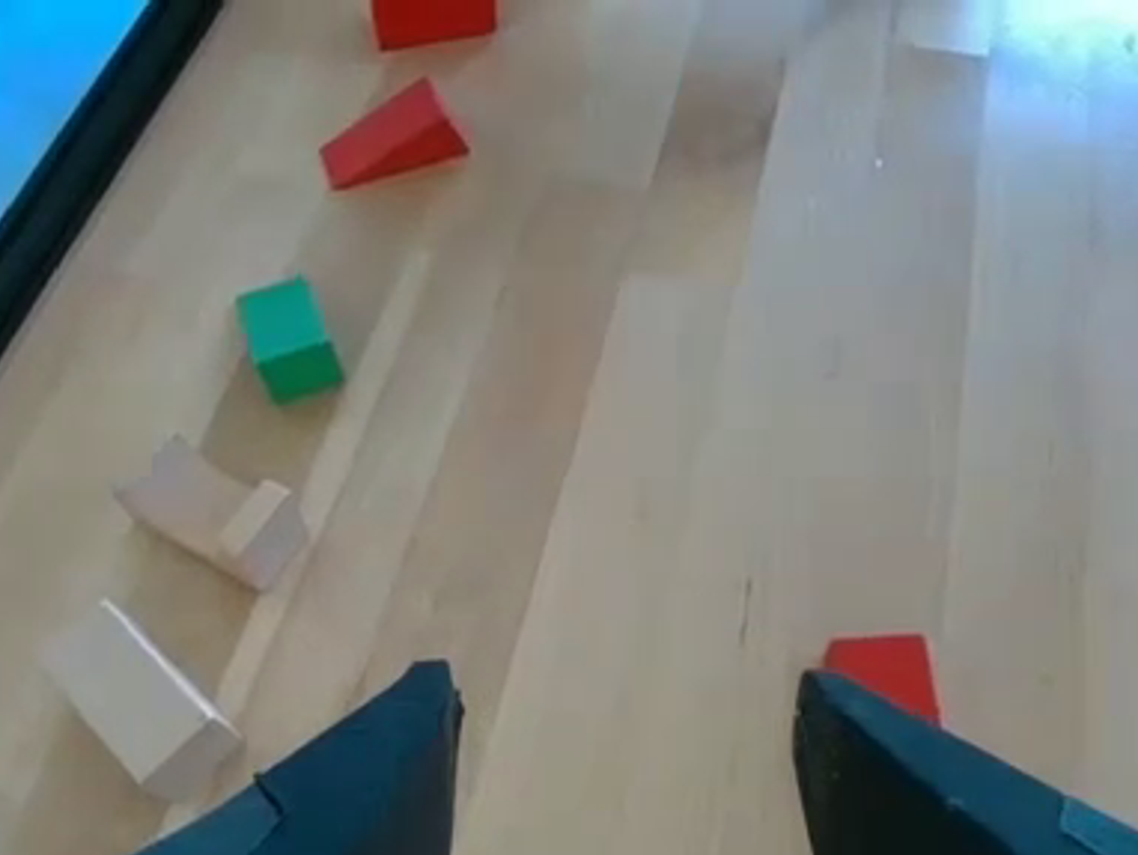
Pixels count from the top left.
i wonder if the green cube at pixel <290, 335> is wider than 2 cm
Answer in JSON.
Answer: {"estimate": true}
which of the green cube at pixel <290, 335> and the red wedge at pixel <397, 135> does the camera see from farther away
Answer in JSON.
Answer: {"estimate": "red wedge"}
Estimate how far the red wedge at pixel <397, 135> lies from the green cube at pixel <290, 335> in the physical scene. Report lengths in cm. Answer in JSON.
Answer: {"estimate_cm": 12.6}
